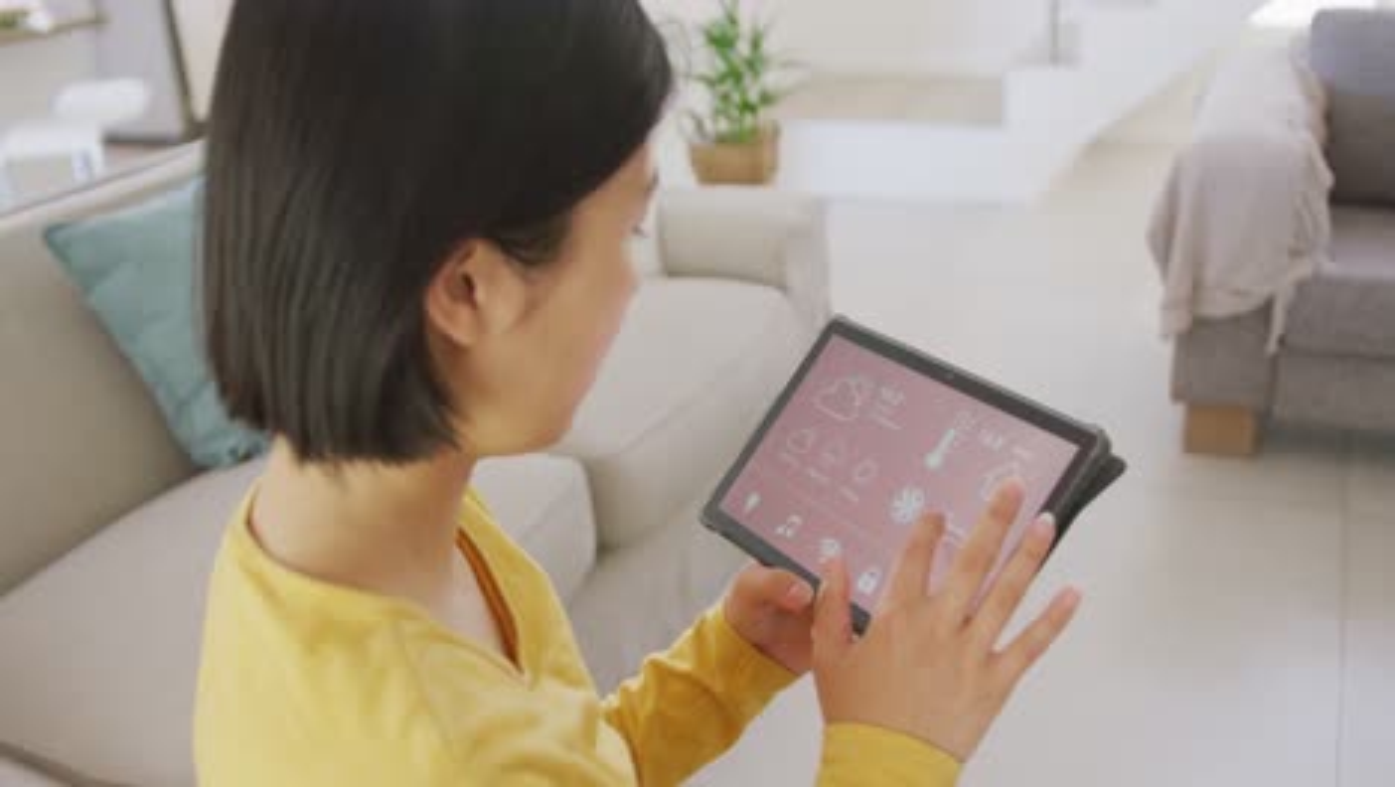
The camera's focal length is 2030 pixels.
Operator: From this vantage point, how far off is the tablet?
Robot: 1.55 m
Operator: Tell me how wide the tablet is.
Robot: 0.22 m
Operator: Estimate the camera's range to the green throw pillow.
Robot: 2.53 m
